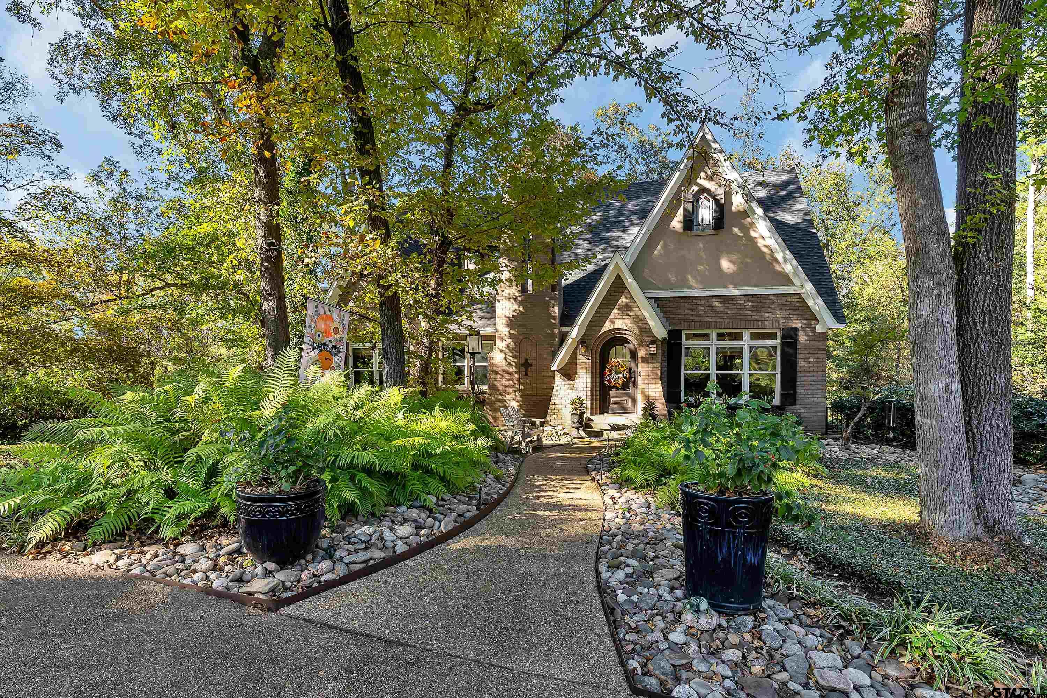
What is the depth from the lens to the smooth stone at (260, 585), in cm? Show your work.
Edges: (239, 588), (281, 586)
Physical size across the view ≈ 29.3 cm
Size in the image = √((281 − 239)² + (588 − 586)²) = 42 px
Focal length ≈ 480 px
Depth = focal length × physical size / size in the image = 480 × 29.3 / 42 = 334.9 cm
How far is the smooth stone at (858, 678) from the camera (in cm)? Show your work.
Edges: (848, 668), (867, 686)
Physical size across the view ≈ 14.2 cm
Size in the image = √((867 − 848)² + (686 − 668)²) = 26 px
Depth = focal length × physical size / size in the image = 480 × 14.2 / 26 = 262.2 cm
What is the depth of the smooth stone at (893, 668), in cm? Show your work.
Edges: (877, 664), (914, 674)
Physical size across the view ≈ 21.3 cm
Size in the image = √((914 − 877)² + (674 − 664)²) = 38 px
Depth = focal length × physical size / size in the image = 480 × 21.3 / 38 = 269.1 cm
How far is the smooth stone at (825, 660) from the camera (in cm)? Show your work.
Edges: (807, 658), (843, 664)
Physical size across the view ≈ 20.8 cm
Size in the image = √((843 − 807)² + (664 − 658)²) = 36 px
Depth = focal length × physical size / size in the image = 480 × 20.8 / 36 = 277.3 cm
